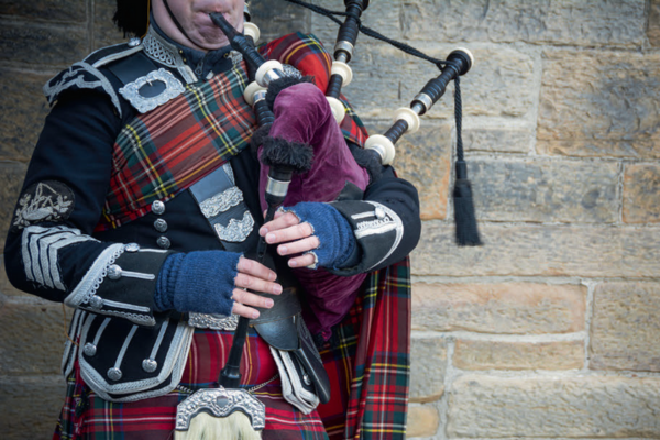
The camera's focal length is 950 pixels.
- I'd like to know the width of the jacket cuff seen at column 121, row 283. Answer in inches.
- I'd estimate 5.1 in.
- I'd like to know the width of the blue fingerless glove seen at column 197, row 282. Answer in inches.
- I'd estimate 3.8 in.
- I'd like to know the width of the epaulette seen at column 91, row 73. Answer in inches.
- I'd estimate 4.4 in.
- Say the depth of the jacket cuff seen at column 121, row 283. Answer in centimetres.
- 147.0 cm or so.
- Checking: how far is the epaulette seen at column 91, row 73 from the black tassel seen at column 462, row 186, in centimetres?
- 71.9 cm or so.
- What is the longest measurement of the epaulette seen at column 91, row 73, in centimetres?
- Around 17.9 cm long.
